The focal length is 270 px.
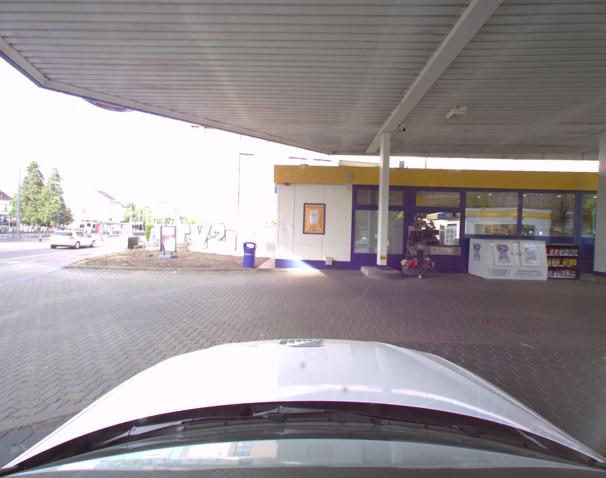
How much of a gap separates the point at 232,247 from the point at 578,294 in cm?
1423

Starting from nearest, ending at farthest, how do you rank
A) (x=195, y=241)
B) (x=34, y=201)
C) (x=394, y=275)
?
1. (x=394, y=275)
2. (x=195, y=241)
3. (x=34, y=201)

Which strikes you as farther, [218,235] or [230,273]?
[218,235]

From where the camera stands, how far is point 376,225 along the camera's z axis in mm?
9394

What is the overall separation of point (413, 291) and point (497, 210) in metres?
11.0

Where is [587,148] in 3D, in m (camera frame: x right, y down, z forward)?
(10.46, -3.28, 10.12)

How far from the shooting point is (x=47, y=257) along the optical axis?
631 inches

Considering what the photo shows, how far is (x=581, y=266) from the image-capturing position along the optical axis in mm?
9297

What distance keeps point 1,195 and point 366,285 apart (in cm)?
10115

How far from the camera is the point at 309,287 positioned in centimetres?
693

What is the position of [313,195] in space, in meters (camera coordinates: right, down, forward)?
(0.36, -1.49, 9.36)

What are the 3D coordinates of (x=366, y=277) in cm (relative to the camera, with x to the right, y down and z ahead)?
(189, 112, 810)

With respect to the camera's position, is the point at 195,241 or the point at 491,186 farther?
the point at 195,241

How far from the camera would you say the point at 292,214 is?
9370mm

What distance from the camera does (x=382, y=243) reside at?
8415 mm

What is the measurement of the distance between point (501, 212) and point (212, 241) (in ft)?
52.7

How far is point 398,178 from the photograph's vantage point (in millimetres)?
9223

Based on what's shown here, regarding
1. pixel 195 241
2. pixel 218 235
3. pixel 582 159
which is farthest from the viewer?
pixel 195 241

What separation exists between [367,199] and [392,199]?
2.83 feet

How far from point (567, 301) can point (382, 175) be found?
526cm

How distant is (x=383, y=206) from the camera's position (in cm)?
842

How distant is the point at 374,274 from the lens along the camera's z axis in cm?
800

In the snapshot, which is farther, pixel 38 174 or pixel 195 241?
pixel 38 174
